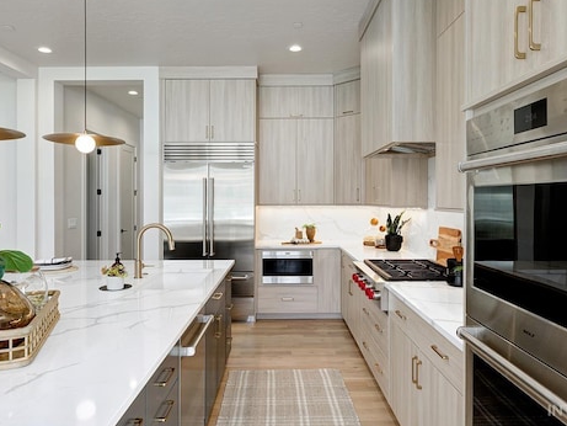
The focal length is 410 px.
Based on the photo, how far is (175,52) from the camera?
408 centimetres

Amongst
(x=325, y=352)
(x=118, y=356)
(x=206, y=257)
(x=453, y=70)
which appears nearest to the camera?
(x=118, y=356)

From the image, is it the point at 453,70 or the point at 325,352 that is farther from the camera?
the point at 325,352

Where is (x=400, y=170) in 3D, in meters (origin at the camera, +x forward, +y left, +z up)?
(3.56, -1.03, 0.37)

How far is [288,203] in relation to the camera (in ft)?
16.2

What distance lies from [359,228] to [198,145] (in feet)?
7.50

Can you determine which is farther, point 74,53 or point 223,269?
point 74,53

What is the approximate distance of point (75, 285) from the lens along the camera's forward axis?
7.90 ft

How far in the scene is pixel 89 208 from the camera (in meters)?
6.00

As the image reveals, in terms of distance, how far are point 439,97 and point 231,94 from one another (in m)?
2.71

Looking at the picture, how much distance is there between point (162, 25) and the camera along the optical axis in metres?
3.45

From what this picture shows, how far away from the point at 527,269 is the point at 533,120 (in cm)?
38

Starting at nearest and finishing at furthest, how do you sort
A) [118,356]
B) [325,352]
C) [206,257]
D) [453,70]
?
[118,356]
[453,70]
[325,352]
[206,257]

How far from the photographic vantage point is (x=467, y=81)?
54.0 inches

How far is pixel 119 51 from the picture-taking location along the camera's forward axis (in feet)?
13.2

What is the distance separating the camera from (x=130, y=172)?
276 inches

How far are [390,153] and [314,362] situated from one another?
1867 millimetres

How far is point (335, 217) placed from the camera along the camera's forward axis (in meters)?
5.31

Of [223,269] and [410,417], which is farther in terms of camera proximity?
[223,269]

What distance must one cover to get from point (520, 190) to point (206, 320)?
165 centimetres

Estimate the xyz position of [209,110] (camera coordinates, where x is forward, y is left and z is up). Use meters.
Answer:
(4.56, 0.83, 1.16)

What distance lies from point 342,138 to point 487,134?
12.0ft

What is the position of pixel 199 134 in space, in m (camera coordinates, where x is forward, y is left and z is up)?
(4.56, 0.95, 0.88)
